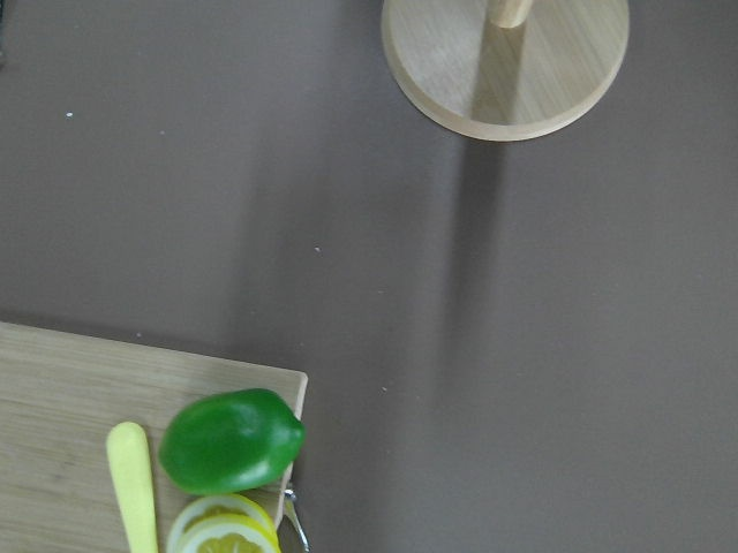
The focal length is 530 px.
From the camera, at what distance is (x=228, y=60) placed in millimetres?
340

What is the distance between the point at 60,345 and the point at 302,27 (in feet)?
0.798

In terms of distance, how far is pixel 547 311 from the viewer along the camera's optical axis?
1.029ft

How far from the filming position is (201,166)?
1.090 feet

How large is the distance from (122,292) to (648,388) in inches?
12.43

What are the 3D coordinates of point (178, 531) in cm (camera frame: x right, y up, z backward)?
(-10.1, -13.6, -28.1)

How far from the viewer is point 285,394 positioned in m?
0.298

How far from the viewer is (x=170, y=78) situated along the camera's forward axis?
0.340 metres

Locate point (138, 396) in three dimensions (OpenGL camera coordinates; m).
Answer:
(-0.130, -0.069, -0.299)

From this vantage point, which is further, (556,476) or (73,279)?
(73,279)

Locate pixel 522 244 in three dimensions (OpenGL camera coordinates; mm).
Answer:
(91, 18, -319)

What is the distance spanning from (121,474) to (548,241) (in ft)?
0.898

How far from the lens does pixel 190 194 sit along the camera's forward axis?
13.00 inches

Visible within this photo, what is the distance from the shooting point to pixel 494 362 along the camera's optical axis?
311mm

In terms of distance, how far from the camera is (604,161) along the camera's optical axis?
0.324 metres

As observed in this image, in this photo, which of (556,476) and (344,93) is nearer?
(556,476)

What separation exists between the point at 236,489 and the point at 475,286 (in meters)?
0.170

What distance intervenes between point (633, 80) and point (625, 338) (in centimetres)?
16.0

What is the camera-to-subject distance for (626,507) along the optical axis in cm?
29.8

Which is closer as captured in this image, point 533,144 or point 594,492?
point 594,492

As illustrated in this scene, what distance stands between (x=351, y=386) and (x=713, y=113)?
10.88 inches
